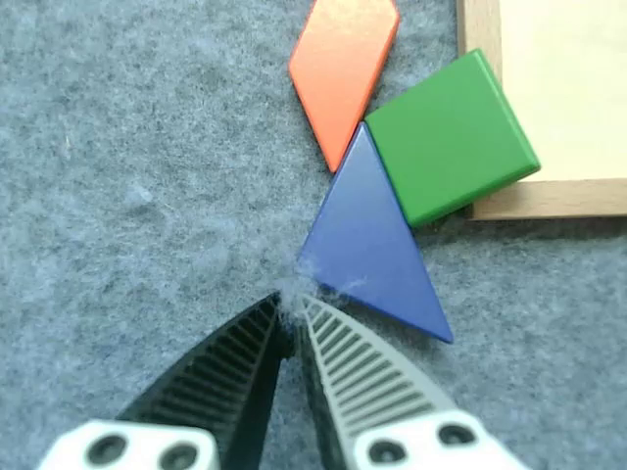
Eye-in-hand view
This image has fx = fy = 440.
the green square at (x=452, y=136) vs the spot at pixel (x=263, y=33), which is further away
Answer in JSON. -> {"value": "spot at pixel (x=263, y=33)"}
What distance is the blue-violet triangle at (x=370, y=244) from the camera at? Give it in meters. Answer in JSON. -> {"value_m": 0.120}
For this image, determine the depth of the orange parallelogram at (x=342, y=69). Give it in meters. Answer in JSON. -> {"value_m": 0.126}
